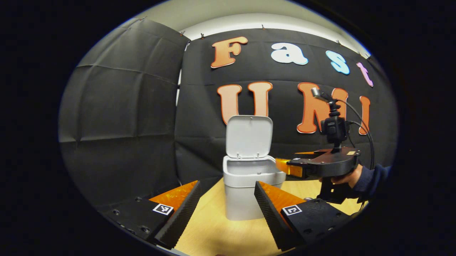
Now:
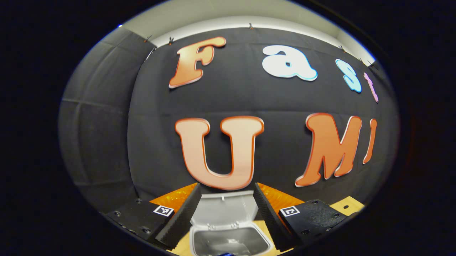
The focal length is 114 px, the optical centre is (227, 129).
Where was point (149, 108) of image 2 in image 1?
[194, 81]
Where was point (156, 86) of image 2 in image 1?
[199, 67]
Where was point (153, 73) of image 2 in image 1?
[193, 58]
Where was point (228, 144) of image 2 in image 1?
[252, 97]
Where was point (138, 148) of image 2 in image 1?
[184, 108]
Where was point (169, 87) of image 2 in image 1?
[211, 68]
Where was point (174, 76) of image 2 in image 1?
[214, 61]
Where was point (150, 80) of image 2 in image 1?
[192, 62]
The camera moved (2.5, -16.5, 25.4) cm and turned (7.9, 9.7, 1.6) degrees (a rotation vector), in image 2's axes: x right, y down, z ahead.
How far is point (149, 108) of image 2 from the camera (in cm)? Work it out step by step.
Same point in image 1: (194, 81)
Lens distortion: too large to triangulate
Estimated depth ≈ 47.2 cm
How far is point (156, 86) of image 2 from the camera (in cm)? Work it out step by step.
Same point in image 1: (199, 67)
Lens distortion: too large to triangulate
Estimated depth ≈ 49.0 cm
